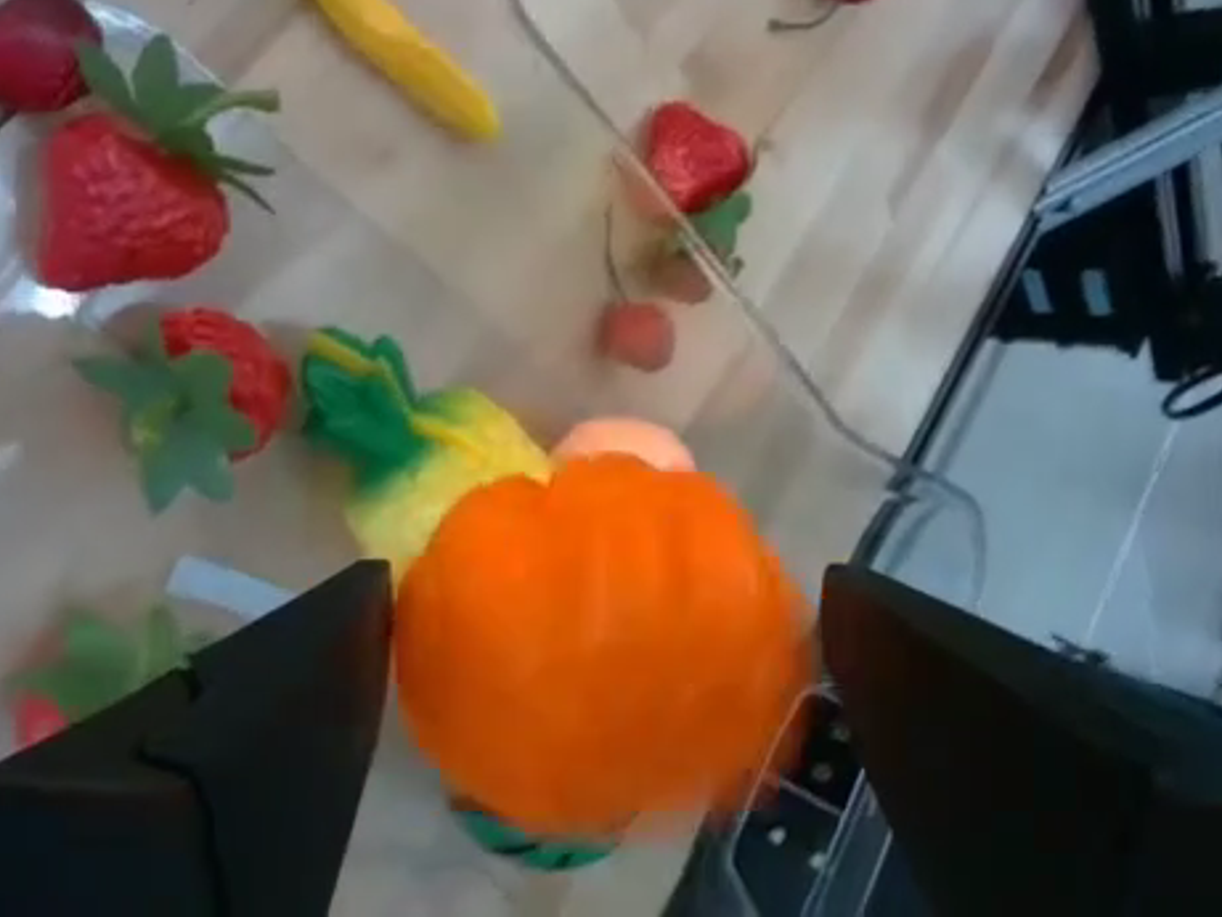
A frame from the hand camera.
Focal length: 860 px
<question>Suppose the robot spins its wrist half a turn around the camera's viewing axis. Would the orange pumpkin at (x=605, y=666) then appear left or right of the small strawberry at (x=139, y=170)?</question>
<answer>Left.</answer>
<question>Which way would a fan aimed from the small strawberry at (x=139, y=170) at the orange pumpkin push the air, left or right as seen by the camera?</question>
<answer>Right.</answer>
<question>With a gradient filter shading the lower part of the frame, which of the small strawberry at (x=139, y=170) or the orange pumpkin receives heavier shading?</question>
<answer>The orange pumpkin.</answer>
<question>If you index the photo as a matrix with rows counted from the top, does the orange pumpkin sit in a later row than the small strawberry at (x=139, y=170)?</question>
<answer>Yes.</answer>
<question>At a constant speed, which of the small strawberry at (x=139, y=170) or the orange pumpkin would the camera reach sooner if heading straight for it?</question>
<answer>The orange pumpkin.</answer>
